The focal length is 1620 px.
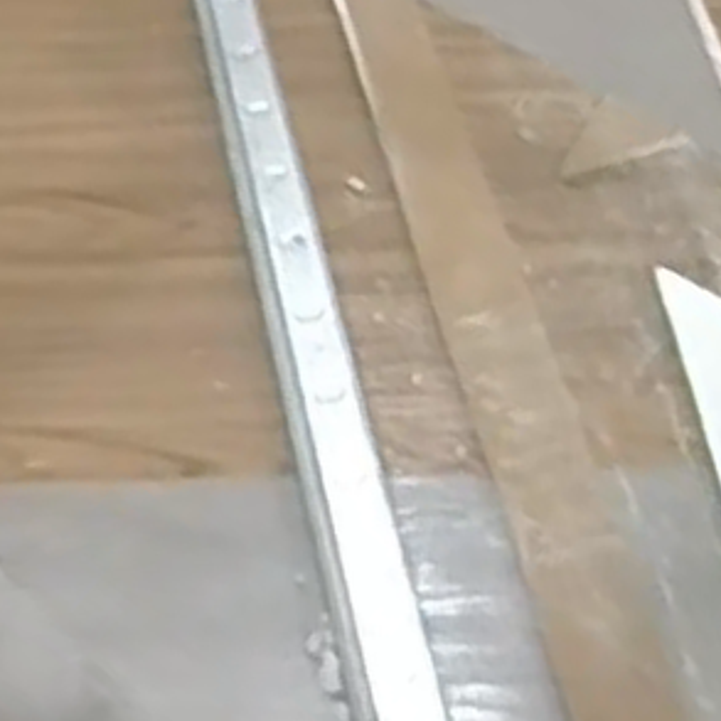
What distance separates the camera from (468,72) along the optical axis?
38.93 inches

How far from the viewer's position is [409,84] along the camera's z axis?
982mm

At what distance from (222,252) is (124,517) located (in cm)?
18.4

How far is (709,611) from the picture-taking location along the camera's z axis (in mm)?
745

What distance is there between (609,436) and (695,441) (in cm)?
4.2

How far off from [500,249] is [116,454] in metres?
0.235

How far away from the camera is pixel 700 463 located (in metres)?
0.790

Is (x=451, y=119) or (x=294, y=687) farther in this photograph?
(x=451, y=119)

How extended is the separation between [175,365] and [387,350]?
0.116m

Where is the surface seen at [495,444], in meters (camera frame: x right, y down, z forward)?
(0.066, 0.040, 0.801)

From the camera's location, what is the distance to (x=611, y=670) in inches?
28.39

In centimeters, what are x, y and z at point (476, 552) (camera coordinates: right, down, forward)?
(5.5, 9.0, 78.2)

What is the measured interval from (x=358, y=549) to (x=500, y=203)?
0.251 metres

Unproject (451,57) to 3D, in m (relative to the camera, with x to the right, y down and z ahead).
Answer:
(0.057, -0.189, 0.995)

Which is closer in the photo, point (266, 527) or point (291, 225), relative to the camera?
point (266, 527)

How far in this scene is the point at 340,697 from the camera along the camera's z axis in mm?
735

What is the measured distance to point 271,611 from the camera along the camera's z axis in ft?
2.517

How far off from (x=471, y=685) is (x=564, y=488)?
103mm

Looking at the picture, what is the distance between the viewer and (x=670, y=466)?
79.3 cm

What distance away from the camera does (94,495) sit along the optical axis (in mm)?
829
